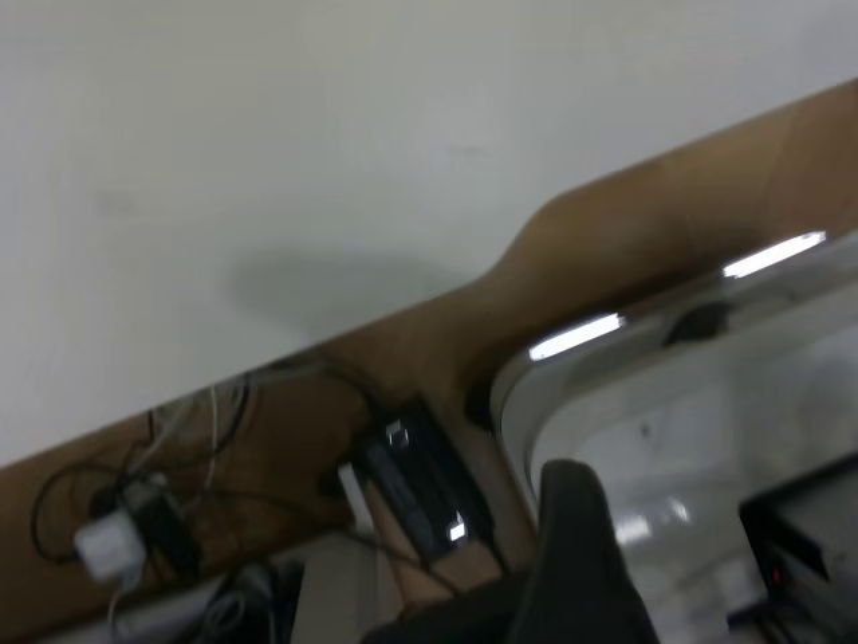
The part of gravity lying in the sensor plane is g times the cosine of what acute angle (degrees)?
83

